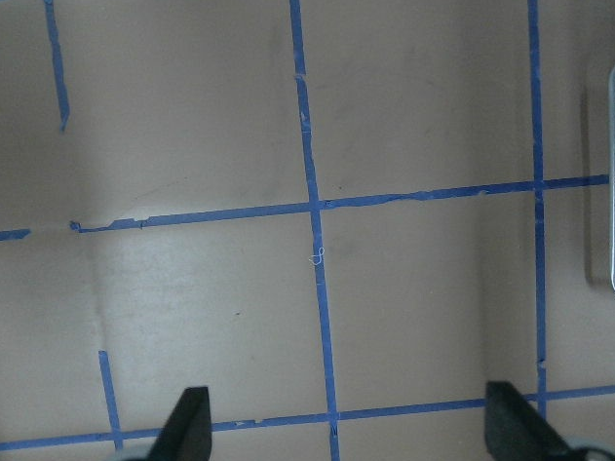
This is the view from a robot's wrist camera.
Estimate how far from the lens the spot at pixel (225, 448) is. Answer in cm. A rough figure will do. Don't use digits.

fifty-two centimetres

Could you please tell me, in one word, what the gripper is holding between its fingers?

Nothing

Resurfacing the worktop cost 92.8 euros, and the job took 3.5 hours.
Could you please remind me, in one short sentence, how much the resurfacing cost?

The resurfacing cost 92.8 euros.

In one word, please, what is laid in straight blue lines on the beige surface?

Tape

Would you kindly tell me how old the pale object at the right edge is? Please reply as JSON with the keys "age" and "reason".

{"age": null, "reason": "The photo doesn't show how old the object is."}

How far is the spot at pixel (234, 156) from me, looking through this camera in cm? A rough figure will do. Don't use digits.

forty-seven centimetres

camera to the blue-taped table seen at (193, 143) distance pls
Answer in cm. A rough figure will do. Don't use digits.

forty-seven centimetres

